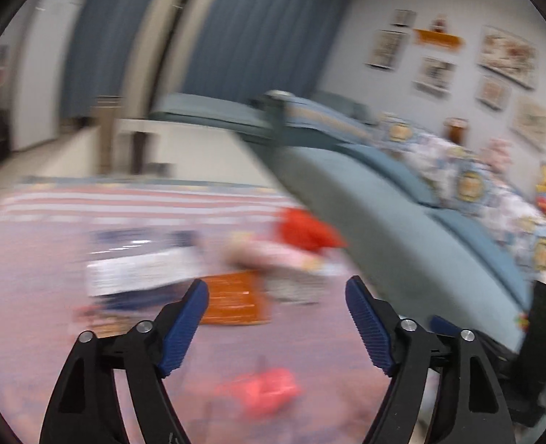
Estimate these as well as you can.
How far is it from point column 211, row 345 over to point column 208, row 382 in centimeters? 4.6 cm
Kindly provide the distance between point column 328, row 378 and point column 430, row 276. In centimeters, please. 49.2 cm
Which sits in front relative to the camera, point column 211, row 345 or point column 430, row 276? point column 211, row 345
Could you tell me how far apart point column 143, row 176 and point column 267, row 149 really are in centimeters? 100.7 cm
